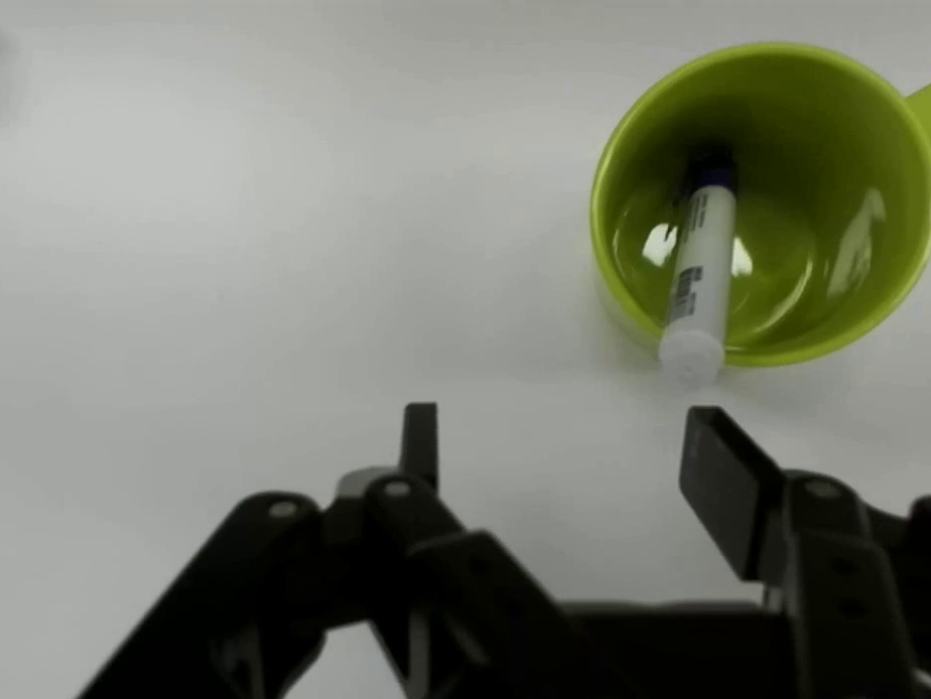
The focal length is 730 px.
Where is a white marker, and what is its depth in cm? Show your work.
Location: (704, 253)
Endpoints: (676, 261), (732, 267)
Apparent size = sqrt((732 - 676)^2 + (267 - 261)^2) = 56 px
True size: about 1.4 cm
Distance = focal length * true size / apparent size = 730 * 1.4 / 56 = 18.2 cm
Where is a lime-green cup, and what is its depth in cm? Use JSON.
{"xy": [851, 130], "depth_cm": 20.3}
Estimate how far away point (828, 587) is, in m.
0.091
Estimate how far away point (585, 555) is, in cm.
29.1
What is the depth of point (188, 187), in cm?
33.5
